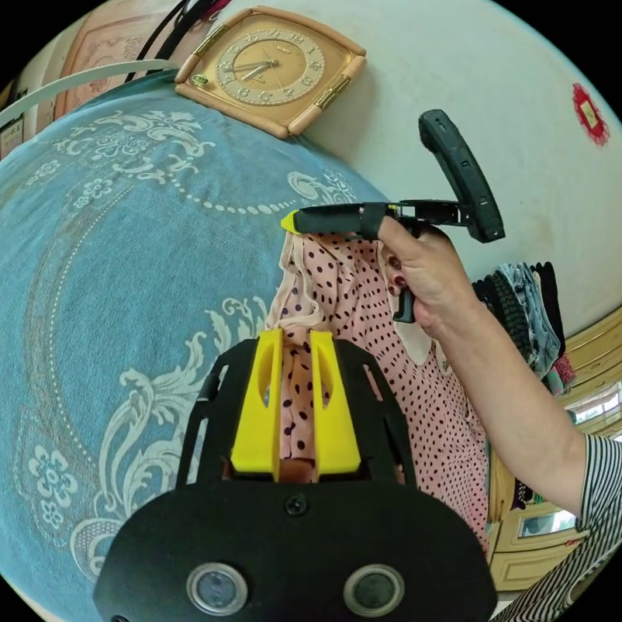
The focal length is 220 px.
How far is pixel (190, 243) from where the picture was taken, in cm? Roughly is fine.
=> Its depth is about 23cm.
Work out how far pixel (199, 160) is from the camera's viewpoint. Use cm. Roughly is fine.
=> It's roughly 31cm from the lens.
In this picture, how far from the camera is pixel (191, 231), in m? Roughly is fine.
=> 0.24m, roughly.
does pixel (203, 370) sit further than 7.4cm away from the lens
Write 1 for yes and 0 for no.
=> 1
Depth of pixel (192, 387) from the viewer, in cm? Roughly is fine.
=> About 17cm from the camera.
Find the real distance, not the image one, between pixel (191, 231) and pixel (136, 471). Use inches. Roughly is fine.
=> Somewhere around 10in.
